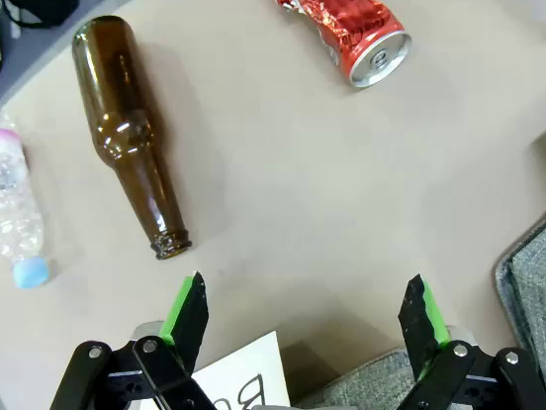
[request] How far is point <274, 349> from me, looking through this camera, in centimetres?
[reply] 21.2 centimetres
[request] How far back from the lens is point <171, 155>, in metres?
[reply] 0.266 metres
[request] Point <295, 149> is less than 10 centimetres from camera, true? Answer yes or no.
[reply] no
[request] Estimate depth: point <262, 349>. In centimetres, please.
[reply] 21.7 centimetres
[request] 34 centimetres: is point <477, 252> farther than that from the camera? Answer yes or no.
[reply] no
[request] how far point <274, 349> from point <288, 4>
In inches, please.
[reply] 9.3 inches
